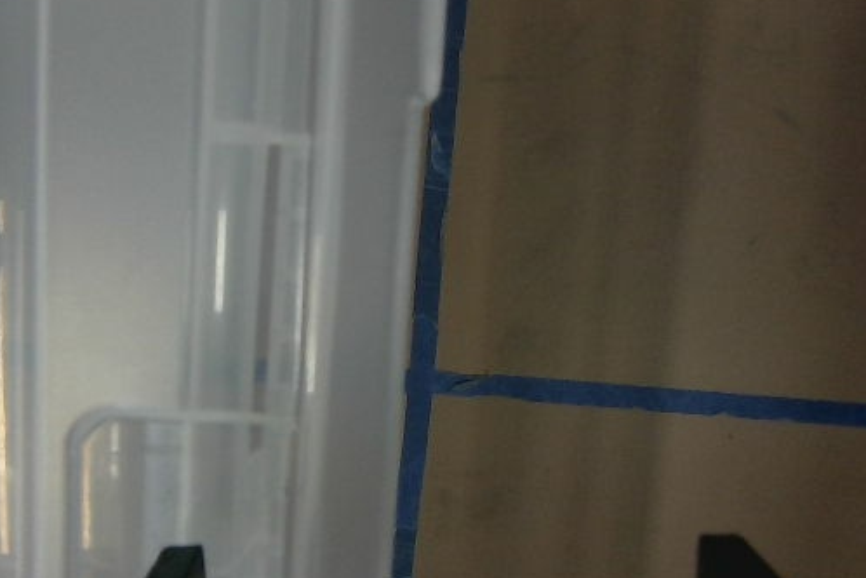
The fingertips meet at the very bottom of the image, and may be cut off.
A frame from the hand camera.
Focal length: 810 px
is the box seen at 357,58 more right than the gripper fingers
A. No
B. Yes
A.
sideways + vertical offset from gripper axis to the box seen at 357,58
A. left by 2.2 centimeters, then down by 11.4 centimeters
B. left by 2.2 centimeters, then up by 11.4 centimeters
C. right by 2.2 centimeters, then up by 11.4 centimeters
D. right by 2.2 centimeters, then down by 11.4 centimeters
B.
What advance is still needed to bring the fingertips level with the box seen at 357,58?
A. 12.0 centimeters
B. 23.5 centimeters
A.
